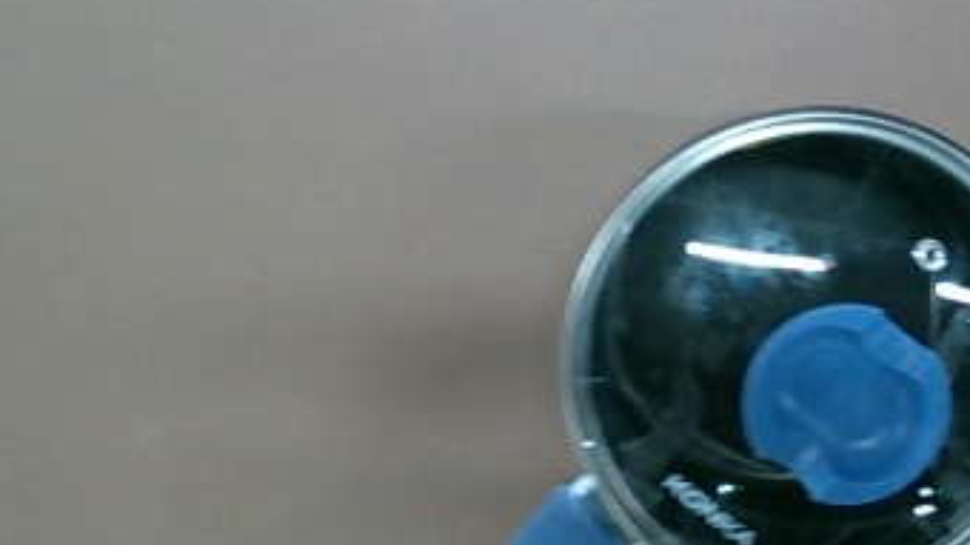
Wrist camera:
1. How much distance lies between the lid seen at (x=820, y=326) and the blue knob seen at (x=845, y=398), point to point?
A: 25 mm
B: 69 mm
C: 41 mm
A
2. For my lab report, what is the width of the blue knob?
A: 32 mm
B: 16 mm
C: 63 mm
C
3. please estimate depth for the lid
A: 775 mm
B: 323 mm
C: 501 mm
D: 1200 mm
B
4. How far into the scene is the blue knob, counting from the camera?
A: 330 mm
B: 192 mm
A
